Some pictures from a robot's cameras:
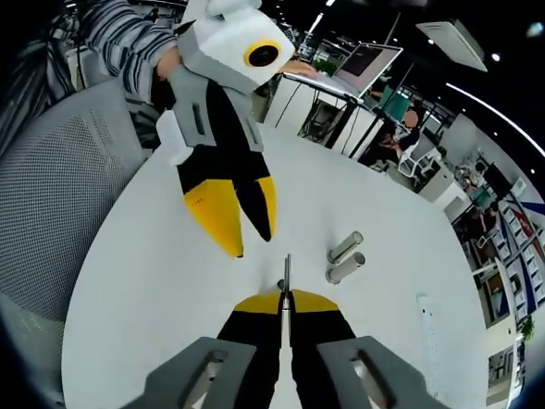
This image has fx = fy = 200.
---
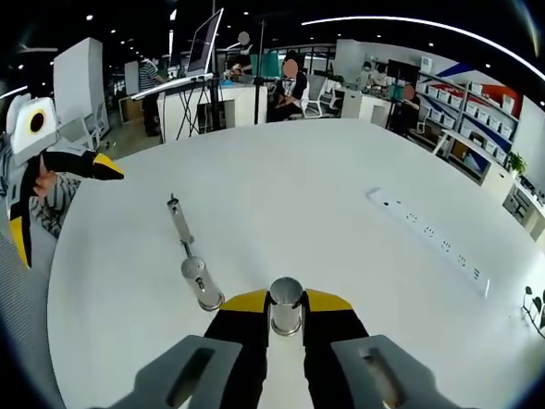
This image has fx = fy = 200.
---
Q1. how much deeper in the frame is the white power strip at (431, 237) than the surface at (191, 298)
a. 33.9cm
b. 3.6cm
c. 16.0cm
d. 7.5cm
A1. d.

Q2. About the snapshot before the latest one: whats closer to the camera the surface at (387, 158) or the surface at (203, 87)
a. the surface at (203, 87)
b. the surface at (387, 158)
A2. a.

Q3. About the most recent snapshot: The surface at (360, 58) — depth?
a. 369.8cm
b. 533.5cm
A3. a.

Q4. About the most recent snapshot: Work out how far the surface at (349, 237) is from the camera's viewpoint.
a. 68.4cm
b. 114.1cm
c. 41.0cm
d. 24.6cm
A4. d.

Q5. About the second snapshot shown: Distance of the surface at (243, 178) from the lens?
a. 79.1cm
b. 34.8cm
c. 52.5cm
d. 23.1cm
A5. b.

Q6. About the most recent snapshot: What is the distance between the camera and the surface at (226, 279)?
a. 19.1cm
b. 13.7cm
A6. a.

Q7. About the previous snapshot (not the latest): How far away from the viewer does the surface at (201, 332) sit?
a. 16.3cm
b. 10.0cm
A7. a.

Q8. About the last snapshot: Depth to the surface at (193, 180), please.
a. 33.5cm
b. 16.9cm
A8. a.

